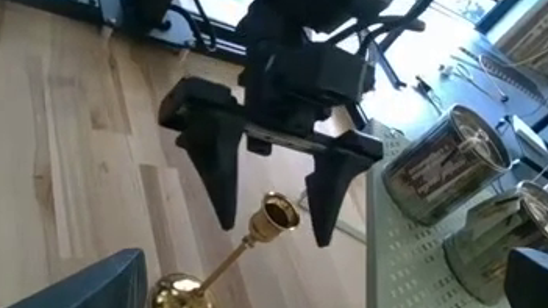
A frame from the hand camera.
Estimate the extra distance from the camera to the spot at pixel column 464, row 27 compared with the spot at pixel column 253, row 255.
A: 998.4 cm
B: 4475.4 cm
C: 471.6 cm
D: 2113.9 cm
C: 471.6 cm
Work out whether the spot at pixel column 164, row 171 or the spot at pixel column 108, row 275 is the more distant one.
A: the spot at pixel column 108, row 275
B: the spot at pixel column 164, row 171
B: the spot at pixel column 164, row 171
how far the spot at pixel column 164, row 171 from the spot at pixel column 131, row 39
A: 21.8 cm
B: 5.8 cm
C: 11.2 cm
A: 21.8 cm
How far back from the lens is the spot at pixel column 233, row 121?
A: 35.5 cm
B: 22.4 cm
A: 35.5 cm
Which of the spot at pixel column 131, row 39 and the spot at pixel column 519, row 146 is the camera farther from?
A: the spot at pixel column 519, row 146
B: the spot at pixel column 131, row 39
A: the spot at pixel column 519, row 146
